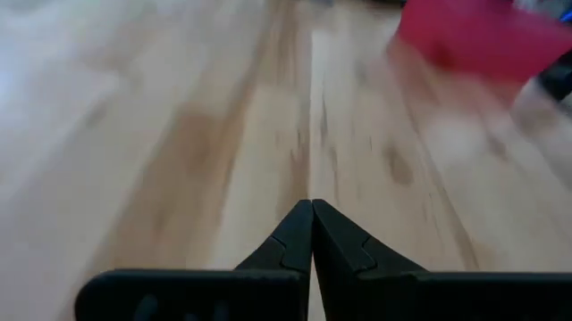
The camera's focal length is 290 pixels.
From the viewpoint of this shot, is the spot at pixel 273,141 under 10 centimetres away?
A. Yes
B. No
B
Depth ordering question: the spot at pixel 345,160 in front of the spot at pixel 492,78 relative to the camera?
A. No
B. Yes
B
Along the camera's optical axis, how much farther is the spot at pixel 199,111 than the spot at pixel 25,267?
A. 16.1 centimetres
B. 8.4 centimetres
B
Which of the spot at pixel 54,208 and the spot at pixel 289,245 is at the front, depth-wise?
A. the spot at pixel 54,208
B. the spot at pixel 289,245
B
Estimate the true distance between the spot at pixel 289,245 and the spot at pixel 273,141.
A. 12.4 centimetres
B. 6.1 centimetres
A
